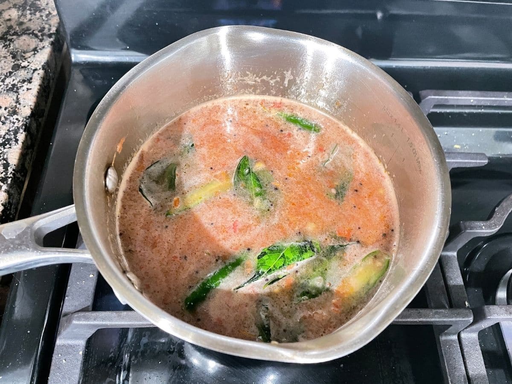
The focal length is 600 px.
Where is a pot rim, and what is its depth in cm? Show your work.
Position in the image: (232, 343)
Opposite edges: (73, 194), (442, 248)
Size in the image = √((442 − 73)² + (248 − 194)²) = 373 px
Actual size ≈ 17.3 cm
Depth = focal length × actual size / size in the image = 600 × 17.3 / 373 = 27.8 cm
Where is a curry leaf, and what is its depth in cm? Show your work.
Position in the image: (281, 257)
Opposite edges: (235, 288), (317, 243)
Size in the image = √((317 − 235)² + (288 − 243)²) = 94 px
Actual size ≈ 5.3 cm
Depth = focal length × actual size / size in the image = 600 × 5.3 / 94 = 33.8 cm
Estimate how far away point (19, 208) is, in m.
0.352
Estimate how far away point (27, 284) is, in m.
0.316
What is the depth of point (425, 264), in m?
0.290
